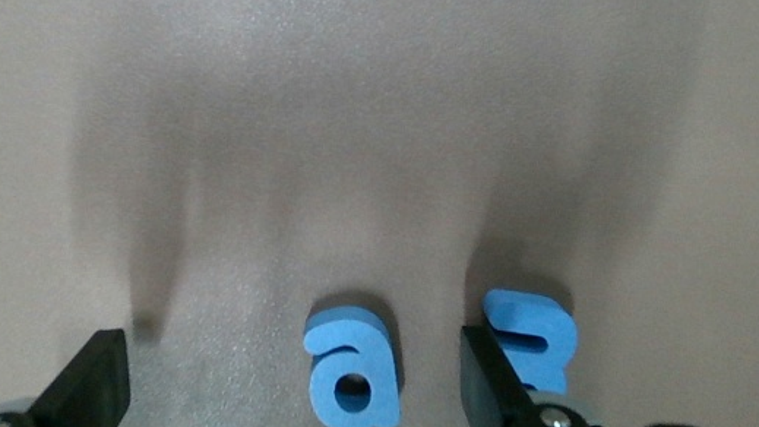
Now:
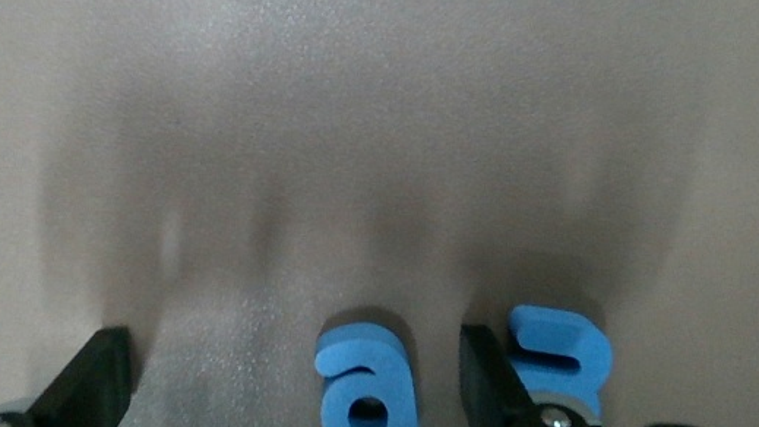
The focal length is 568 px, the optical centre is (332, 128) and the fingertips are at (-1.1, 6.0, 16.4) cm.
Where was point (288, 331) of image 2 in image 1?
[280, 313]
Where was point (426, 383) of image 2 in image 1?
[407, 361]
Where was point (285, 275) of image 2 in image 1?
[277, 262]
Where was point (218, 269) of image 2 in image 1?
[214, 257]
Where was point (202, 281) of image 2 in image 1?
[201, 268]
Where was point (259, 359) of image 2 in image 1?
[253, 340]
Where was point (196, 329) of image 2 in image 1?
[195, 312]
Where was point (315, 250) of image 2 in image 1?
[304, 239]
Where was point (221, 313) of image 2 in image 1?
[218, 297]
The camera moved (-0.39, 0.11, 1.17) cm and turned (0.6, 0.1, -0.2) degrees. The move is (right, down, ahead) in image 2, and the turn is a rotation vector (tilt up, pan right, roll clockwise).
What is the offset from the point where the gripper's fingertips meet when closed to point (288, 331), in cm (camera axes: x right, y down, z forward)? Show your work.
In image 1: (280, 313)
Lens distortion: small, but the point shifts too little to triangulate reliably
Depth ≈ 14.7 cm
Right of the camera = (x - centre x) * depth / focal length = (288 - 332) * 14.7 / 568 = -1.1 cm
Down from the camera = (y - centre y) * depth / focal length = (331 - 128) * 14.7 / 568 = 5.3 cm
Offset = (right, down, depth) - fingertips = (-1.1, 5.3, 14.7) - (-1.1, 6.0, 16.4) = (0.0, -0.7, -1.7) cm
Would the fingertips close on that exact spot? yes
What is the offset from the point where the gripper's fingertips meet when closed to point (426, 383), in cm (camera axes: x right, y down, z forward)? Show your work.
In image 1: (407, 361)
Lens distortion: small
With the camera's turn undone = (407, 361) rotated by (-0.6, -0.1, 0.2) degrees = (405, 368)
Parallax in x = 405 - 426 = -21 px
Pixels from centre = 405 - 332 = 73 px
Depth = (focal length * move right - pixels from centre * move ahead) / parallax = (568 * (-0.39) - 73 * 1.17) / (-21) = (-221.52 - 85.41) / (-21) = -306.93 / (-21) = 14.6 cm
Right of the camera = (x - centre x) * depth / focal length = (426 - 332) * 14.6 / 568 = 2.4 cm
Down from the camera = (y - centre y) * depth / focal length = (383 - 128) * 14.6 / 568 = 6.6 cm
Offset = (right, down, depth) - fingertips = (2.4, 6.6, 14.6) - (-1.1, 6.0, 16.4) = (3.5, 0.6, -1.8) cm
Would the fingertips close on that exact spot? maybe
